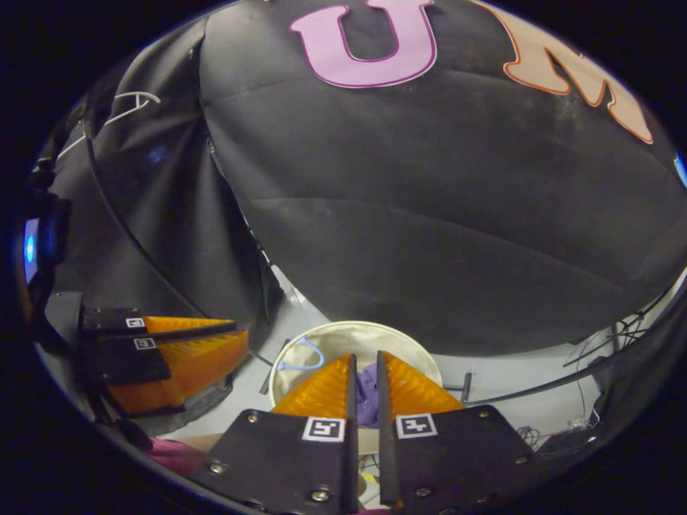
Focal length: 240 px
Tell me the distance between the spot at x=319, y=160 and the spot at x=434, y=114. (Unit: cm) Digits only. 25.2
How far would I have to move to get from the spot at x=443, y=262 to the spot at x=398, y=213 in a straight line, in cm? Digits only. 17.1
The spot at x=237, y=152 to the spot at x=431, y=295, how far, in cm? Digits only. 68.7
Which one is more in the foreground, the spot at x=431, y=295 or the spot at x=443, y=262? spot at x=443, y=262
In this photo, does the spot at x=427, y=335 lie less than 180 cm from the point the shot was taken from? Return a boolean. True
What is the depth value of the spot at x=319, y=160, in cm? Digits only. 43.8
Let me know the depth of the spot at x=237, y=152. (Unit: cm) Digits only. 49.5
